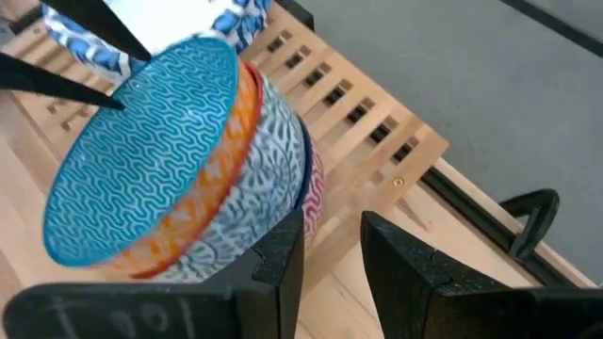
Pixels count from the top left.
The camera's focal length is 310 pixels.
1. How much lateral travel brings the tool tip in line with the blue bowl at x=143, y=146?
Left by 3.7 inches.
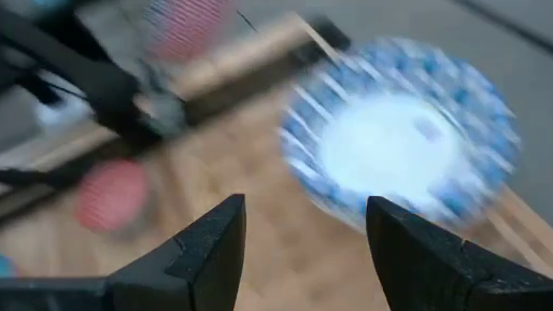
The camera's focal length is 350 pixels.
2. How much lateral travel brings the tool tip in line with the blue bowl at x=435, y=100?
Right by 5.1 inches.
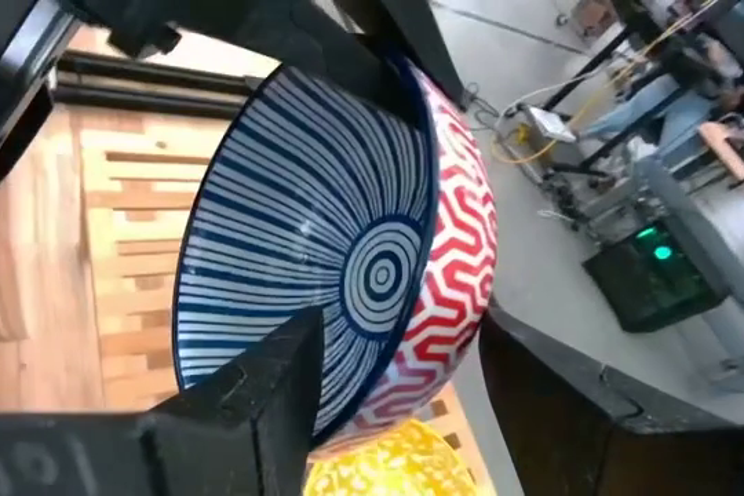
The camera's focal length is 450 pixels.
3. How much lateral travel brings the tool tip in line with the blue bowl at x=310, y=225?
Left by 1.2 inches.
